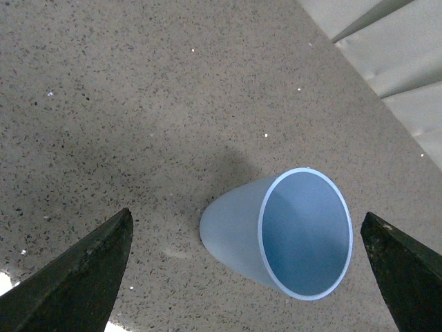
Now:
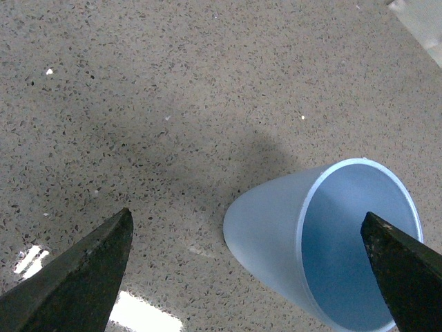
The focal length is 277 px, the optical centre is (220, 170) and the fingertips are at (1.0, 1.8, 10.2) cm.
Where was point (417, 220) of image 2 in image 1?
[350, 221]
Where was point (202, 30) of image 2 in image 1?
[181, 60]
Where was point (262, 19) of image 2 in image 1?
[231, 53]
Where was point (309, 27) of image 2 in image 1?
[271, 60]
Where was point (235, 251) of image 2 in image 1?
[209, 247]
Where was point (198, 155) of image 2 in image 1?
[178, 166]
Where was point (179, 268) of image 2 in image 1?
[162, 264]
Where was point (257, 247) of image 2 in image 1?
[228, 242]
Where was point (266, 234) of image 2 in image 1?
[234, 231]
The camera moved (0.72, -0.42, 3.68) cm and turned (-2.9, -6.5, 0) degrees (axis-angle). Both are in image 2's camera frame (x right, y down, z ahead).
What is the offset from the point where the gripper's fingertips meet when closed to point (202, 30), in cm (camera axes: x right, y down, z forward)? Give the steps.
Match in image 1: (181, 60)
Lens distortion: small
Without the rotation = (181, 60) rotated by (2.9, 6.5, 0) degrees = (212, 45)
Shift in y = 45 - 30 = 15 px
Pixels from centre = 45 - 170 = -125 px
Depth = (focal length · move down - pixels from centre · move ahead) / shift = (277 · (-0.42) - (-125) · 3.68) / 15 = (-116.34 - (-460)) / 15 = 343.66 / 15 = 22.9 cm
Right of the camera = (x - centre x) · depth / focal length = (202 - 220) · 22.9 / 277 = -1.5 cm
Down from the camera = (y - centre y) · depth / focal length = (30 - 170) · 22.9 / 277 = -11.6 cm
Offset = (right, down, depth) - fingertips = (-1.5, -11.6, 22.9) - (1.0, 1.8, 10.2) = (-2.5, -13.4, 12.7) cm
Would closing now pinch that exact spot? no
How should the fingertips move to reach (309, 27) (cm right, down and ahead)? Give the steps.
Match in image 1: (271, 60)
Lens distortion: small, but the shift is too small to rely on once the turn is undone
Estimated depth ≈ 27.3 cm
Right of the camera ≈ 8.9 cm
Down from the camera ≈ -14.3 cm
Offset = (right, down, depth) - fingertips = (8.9, -14.3, 27.3) - (1.0, 1.8, 10.2) = (7.9, -16.1, 17.1) cm
Would closing now pinch that exact spot? no
